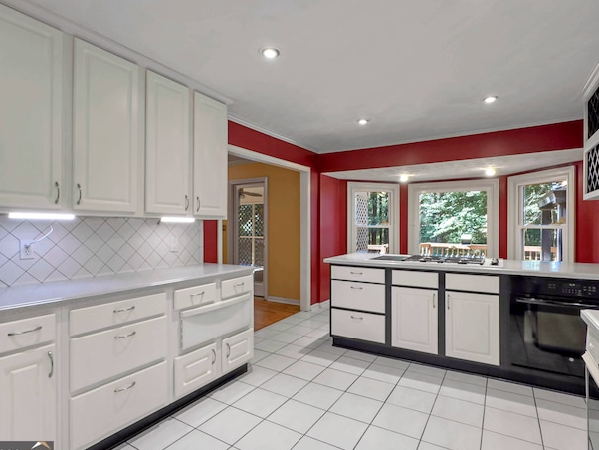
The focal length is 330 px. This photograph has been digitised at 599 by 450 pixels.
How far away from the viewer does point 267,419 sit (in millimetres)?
2172

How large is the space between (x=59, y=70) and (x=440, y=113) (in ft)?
10.1

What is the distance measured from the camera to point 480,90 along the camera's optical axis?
8.81ft

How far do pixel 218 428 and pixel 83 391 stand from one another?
0.82 metres

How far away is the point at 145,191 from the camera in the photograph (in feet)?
7.63

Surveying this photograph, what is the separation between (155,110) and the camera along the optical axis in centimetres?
237

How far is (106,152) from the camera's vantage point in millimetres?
2080

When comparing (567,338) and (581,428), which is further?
(567,338)

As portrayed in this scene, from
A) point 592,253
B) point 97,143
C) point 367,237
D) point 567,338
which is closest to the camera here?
point 97,143

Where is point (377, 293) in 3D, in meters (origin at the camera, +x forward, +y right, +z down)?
(3.26, 0.78, 0.68)

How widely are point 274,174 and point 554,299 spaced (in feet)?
13.1

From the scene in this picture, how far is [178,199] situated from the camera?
256 centimetres

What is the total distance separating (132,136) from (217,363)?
1.76 m

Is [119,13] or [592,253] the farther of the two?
[592,253]

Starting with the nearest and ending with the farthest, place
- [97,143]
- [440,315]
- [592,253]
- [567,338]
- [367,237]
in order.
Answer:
[97,143]
[567,338]
[440,315]
[592,253]
[367,237]

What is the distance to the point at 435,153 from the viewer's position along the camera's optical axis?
160 inches

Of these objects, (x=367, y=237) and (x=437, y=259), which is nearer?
(x=437, y=259)

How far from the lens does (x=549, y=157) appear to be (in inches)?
145

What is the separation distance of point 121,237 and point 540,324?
3303 mm

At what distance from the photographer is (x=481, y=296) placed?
2794 millimetres

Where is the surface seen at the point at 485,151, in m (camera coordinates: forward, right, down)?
(3.76, 2.13, -0.84)

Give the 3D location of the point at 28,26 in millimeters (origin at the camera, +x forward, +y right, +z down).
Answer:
(1716, -1409, -1031)

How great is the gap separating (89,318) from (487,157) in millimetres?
4029
